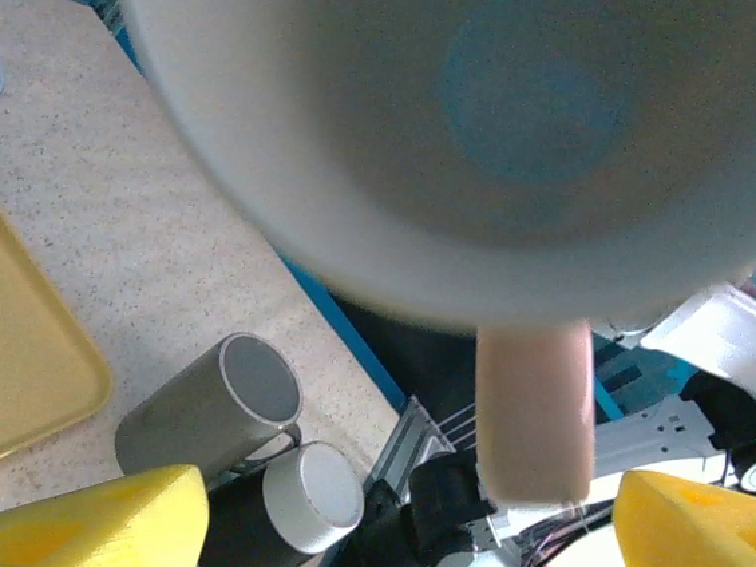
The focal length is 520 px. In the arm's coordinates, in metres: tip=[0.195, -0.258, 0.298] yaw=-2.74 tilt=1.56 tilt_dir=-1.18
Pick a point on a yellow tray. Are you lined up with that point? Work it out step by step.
Yellow tray: pixel (43, 379)
Going straight down, the gripper lands: below the picture
Error right in the picture ≈ -0.058 m
Error up in the picture ≈ 0.216 m
Picture right, in the arm's axes = (cos(yaw), sin(yaw)) = (cos(-2.74), sin(-2.74)) = (-0.920, -0.391)
Picture up, in the arm's axes = (-sin(yaw), cos(yaw)) = (0.391, -0.920)
Move = error right × picture right + error up × picture up = -0.058 × (-0.920, -0.391) + 0.216 × (0.391, -0.920) = (0.138, -0.176) m
Target = tip + move = (0.195, -0.258) + (0.138, -0.176) = (0.333, -0.434) m
Distance to move = √(0.138² + (-0.176)²) = 0.224 m
Lined up (within 0.02 m)? 0.224 ≥ 0.02, so no
